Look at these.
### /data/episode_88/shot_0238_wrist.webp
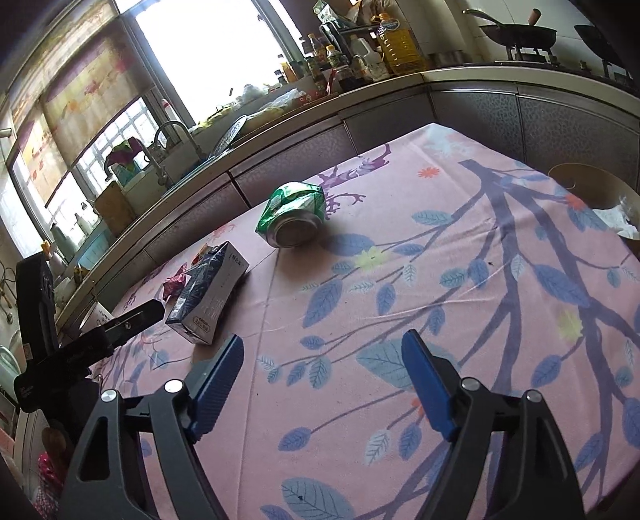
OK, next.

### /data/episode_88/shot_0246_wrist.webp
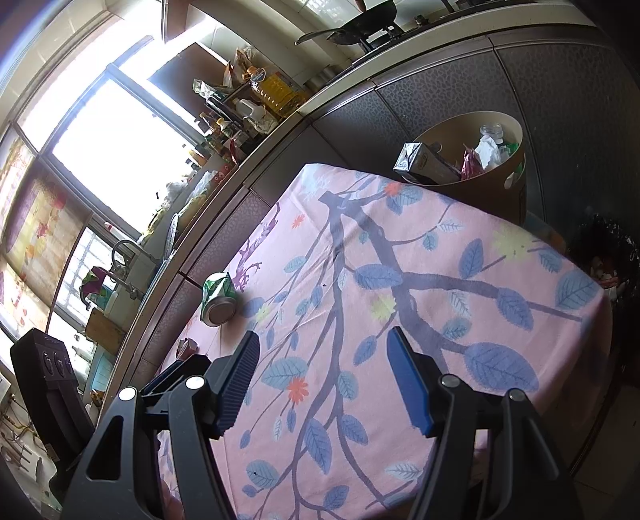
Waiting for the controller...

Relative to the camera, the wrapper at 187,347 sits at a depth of 0.438 metres.
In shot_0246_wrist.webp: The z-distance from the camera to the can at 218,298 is 0.364 metres.
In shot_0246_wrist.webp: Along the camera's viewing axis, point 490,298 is 0.135 metres out.
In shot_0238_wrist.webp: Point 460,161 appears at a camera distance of 0.287 metres.
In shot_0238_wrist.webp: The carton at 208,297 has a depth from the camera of 0.248 metres.
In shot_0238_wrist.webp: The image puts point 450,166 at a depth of 0.289 metres.
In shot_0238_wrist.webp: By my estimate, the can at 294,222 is 0.265 metres from the camera.
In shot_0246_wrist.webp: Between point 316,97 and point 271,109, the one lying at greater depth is point 271,109.
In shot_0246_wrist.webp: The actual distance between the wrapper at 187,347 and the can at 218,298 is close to 0.178 metres.
